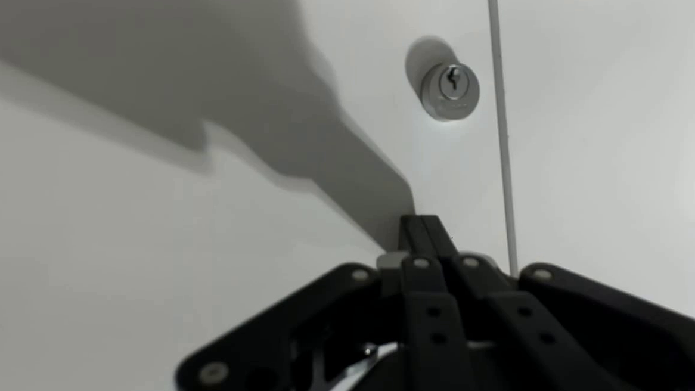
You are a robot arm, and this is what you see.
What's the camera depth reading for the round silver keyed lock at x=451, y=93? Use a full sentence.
The distance between the lens and the round silver keyed lock at x=451, y=93 is 17.7 cm.
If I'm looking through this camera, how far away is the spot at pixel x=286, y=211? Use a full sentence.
From where the picture was taken, the spot at pixel x=286, y=211 is about 17.6 cm away.
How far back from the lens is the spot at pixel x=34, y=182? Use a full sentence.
The camera is separated from the spot at pixel x=34, y=182 by 15.1 cm.
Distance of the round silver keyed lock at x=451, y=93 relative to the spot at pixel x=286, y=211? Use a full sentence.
Measured point to point, the spot at pixel x=286, y=211 and the round silver keyed lock at x=451, y=93 are 8.2 cm apart.
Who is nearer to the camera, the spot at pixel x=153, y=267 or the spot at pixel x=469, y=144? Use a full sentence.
Between the spot at pixel x=469, y=144 and the spot at pixel x=153, y=267, the nearer to the camera turns out to be the spot at pixel x=153, y=267.
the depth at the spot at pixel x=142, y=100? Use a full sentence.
The z-distance from the camera to the spot at pixel x=142, y=100 is 15.6 cm.
